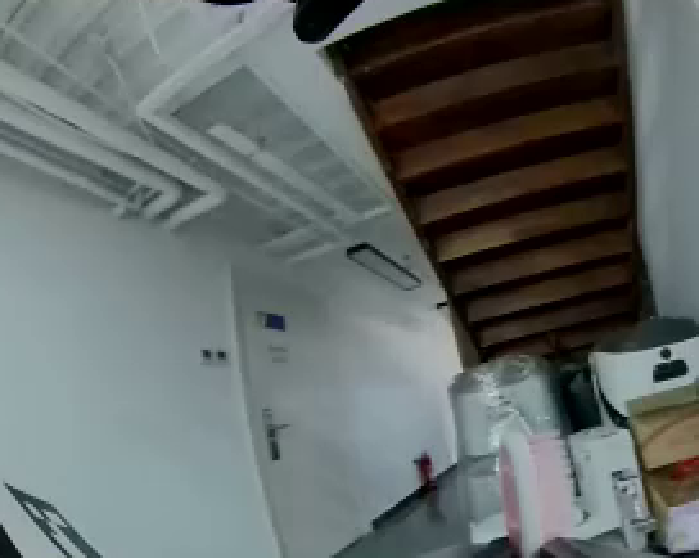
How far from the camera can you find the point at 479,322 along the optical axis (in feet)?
8.75

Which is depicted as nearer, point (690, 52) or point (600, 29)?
point (690, 52)

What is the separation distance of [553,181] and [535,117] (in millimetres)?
352

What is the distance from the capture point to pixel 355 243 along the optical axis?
11.023 ft

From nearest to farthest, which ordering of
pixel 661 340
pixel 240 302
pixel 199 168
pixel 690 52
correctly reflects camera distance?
pixel 690 52 → pixel 661 340 → pixel 199 168 → pixel 240 302

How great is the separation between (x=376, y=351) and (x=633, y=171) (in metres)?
3.13

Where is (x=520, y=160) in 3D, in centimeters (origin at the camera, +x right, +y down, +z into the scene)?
(85.9, -66.4, 194.0)

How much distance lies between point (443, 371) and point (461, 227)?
3715 mm

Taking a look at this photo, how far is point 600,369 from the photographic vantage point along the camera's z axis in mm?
1457

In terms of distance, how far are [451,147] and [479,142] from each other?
5.85 inches

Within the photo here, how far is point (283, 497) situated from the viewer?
2546mm

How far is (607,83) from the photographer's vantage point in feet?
5.08

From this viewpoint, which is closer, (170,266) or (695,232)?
(695,232)

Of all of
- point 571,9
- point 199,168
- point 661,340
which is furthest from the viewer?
point 199,168

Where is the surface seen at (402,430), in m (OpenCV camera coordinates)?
(0.499, 1.644, 4.102)

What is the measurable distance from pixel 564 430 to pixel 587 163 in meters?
1.42

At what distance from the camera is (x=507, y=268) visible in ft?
7.65

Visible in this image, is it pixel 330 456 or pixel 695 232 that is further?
pixel 330 456

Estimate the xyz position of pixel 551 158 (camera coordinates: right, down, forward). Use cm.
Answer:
(101.9, -69.2, 188.6)

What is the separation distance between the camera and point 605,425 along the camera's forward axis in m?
1.41

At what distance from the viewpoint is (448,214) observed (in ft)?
7.04

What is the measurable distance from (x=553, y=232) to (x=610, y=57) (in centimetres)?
99.7

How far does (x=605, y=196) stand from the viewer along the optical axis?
1.89m
